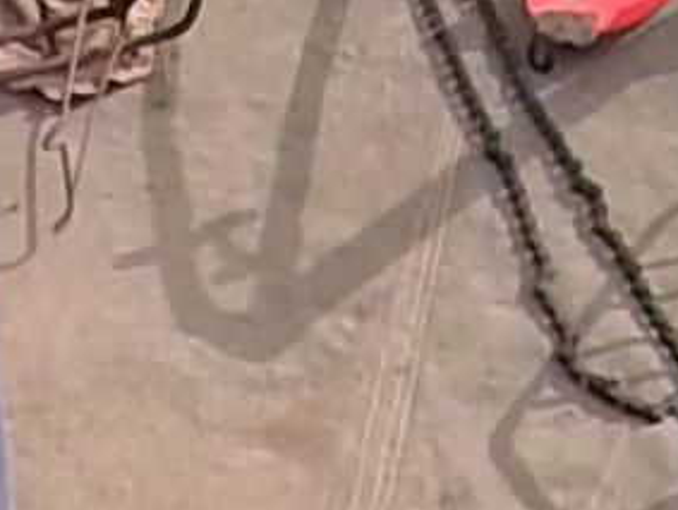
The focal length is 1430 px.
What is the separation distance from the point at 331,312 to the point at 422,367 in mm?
65

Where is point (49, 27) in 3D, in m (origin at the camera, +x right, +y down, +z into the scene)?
(-0.186, -0.146, 0.925)

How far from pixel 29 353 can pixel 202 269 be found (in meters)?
0.115

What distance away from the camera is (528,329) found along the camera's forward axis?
32.81 inches

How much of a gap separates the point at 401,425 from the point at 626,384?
13.1 centimetres

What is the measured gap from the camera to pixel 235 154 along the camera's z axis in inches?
36.25

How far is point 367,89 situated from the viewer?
94.7 cm

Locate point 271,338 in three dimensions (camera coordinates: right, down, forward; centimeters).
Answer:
(-3.9, 4.9, 83.6)

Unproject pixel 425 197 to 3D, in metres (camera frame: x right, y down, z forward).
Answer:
(0.053, -0.035, 0.881)

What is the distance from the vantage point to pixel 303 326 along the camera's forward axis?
33.00 inches

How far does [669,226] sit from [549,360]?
116 millimetres

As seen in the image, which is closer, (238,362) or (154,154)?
(238,362)

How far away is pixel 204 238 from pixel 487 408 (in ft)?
0.687

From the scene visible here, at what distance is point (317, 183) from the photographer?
90.1cm

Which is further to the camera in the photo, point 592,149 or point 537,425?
point 592,149

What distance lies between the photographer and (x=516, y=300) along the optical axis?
0.844m

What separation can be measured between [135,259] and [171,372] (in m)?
0.088

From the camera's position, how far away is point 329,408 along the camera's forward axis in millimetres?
806

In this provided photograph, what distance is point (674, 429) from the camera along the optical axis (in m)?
0.788

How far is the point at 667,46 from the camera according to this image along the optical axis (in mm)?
938
